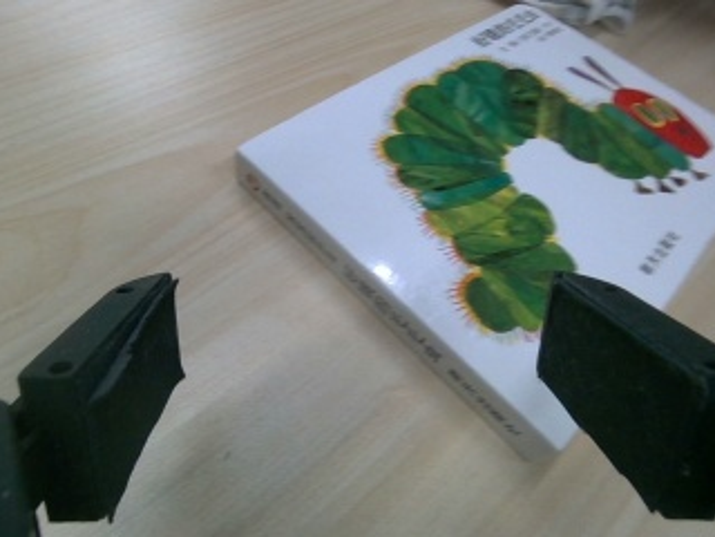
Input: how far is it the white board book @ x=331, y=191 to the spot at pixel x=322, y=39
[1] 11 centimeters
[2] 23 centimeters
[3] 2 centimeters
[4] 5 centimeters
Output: [1] 11 centimeters
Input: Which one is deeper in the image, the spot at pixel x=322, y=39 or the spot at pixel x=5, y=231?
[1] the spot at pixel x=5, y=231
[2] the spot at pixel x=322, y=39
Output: [2] the spot at pixel x=322, y=39
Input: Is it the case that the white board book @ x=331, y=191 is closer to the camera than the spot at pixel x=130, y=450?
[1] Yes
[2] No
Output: [2] No
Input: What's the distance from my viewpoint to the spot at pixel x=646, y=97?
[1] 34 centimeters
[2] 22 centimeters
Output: [2] 22 centimeters
